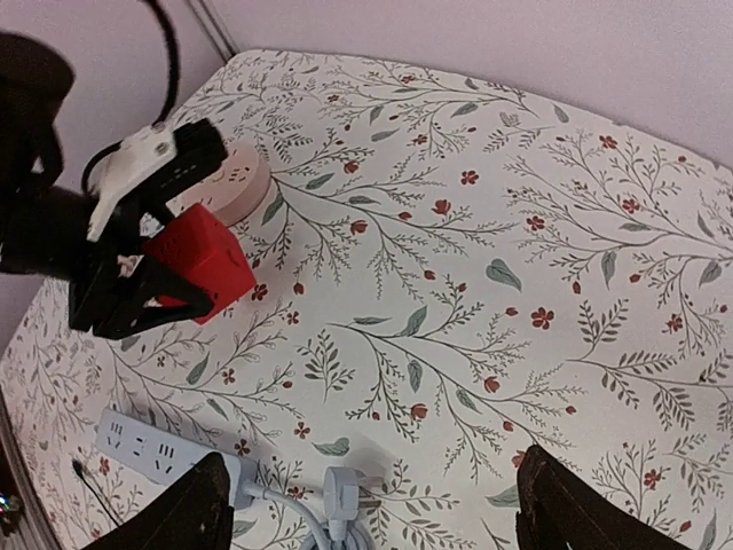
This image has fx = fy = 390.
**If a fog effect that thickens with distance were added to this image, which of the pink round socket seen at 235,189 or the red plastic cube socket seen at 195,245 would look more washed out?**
the pink round socket

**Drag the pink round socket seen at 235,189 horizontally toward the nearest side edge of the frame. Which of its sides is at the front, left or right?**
left

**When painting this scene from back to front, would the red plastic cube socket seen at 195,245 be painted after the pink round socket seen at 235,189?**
yes

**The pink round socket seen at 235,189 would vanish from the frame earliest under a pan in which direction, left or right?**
right

